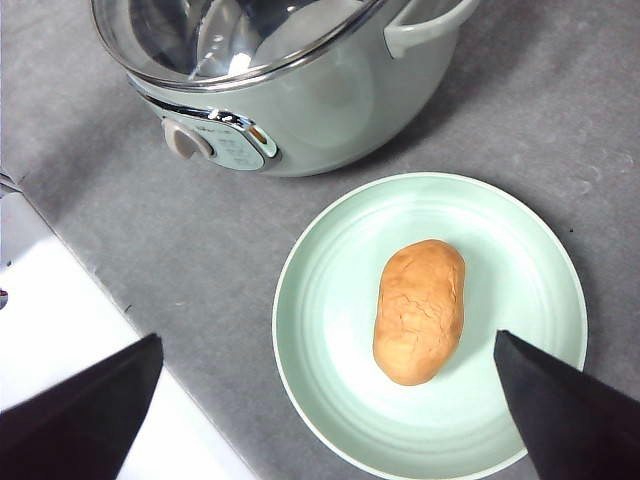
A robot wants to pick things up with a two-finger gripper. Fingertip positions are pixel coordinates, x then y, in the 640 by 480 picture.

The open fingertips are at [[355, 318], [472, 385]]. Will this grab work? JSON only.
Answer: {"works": true}

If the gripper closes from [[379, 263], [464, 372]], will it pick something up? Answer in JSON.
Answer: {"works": true}

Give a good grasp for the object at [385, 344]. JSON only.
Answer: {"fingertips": [[366, 308], [482, 319]]}

